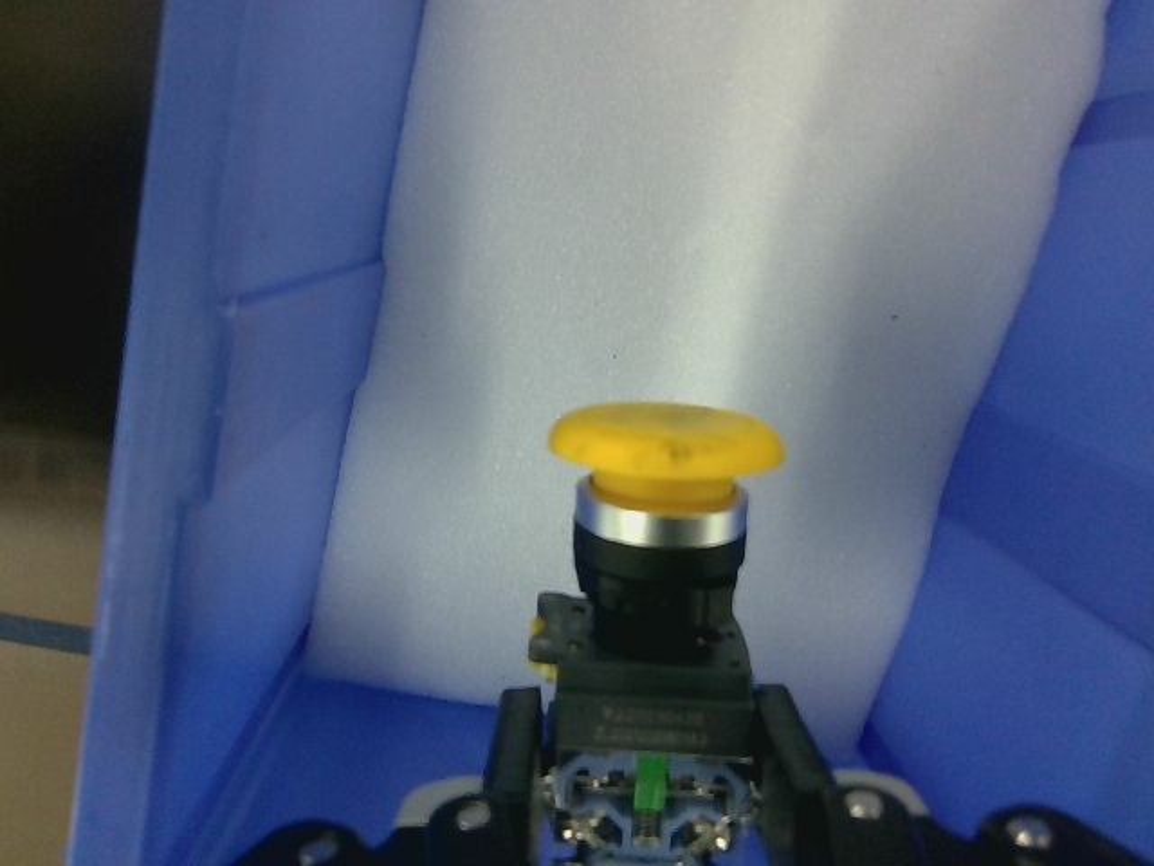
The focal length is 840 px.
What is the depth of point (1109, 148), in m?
0.21
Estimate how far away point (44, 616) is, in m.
0.28
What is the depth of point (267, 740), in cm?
22.0
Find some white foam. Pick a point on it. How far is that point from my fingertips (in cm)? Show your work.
Where the fingertips would meet: at (642, 735), depth ~ 16.0 cm
White foam: at (770, 211), depth ~ 22.6 cm
Forward = object depth - fingertip depth = 22.6 - 16.0 = 6.6 cm
Right of the fingertips ~ 3.9 cm
Down from the fingertips ~ -11.7 cm
Total distance = sqrt(forward**2 + right**2 + down**2) = sqrt(6.6**2 + 3.9**2 + (-11.7)**2) = 14.0 cm
